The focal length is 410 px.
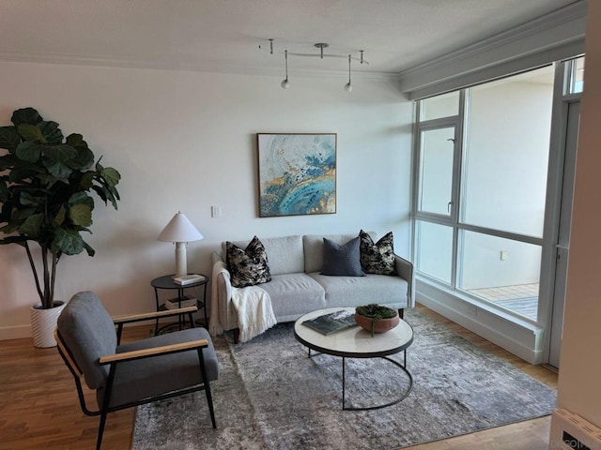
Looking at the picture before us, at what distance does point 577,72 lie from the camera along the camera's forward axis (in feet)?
9.85

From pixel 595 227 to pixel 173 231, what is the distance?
127 inches

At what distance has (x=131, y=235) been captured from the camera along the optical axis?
4105 millimetres

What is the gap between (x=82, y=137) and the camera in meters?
3.70

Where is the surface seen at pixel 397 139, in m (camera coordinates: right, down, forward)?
(1.18, -1.04, 4.91)

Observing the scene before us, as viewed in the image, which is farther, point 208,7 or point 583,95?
point 208,7

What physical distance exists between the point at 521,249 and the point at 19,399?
4.12 metres

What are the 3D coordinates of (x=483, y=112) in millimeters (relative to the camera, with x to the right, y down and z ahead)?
(1815, -1115, 4027)

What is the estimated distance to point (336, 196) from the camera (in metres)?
4.73

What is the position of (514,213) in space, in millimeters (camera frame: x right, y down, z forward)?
(1944, -107, 3689)

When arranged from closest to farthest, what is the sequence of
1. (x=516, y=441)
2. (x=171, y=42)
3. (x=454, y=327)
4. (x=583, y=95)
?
(x=583, y=95) < (x=516, y=441) < (x=171, y=42) < (x=454, y=327)

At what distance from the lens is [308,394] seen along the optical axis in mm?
2830

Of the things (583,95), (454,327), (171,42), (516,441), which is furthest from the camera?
(454,327)

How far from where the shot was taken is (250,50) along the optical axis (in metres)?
3.63

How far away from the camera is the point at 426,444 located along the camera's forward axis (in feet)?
7.56

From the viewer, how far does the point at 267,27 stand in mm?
3057

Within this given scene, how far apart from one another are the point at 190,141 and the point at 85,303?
2.21m

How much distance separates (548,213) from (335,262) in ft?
6.37

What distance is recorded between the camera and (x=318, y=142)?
4.57 m

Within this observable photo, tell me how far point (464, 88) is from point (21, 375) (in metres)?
4.70

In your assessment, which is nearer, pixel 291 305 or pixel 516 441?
pixel 516 441

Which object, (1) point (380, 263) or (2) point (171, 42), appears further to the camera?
(1) point (380, 263)

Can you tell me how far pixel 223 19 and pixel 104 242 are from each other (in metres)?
2.46
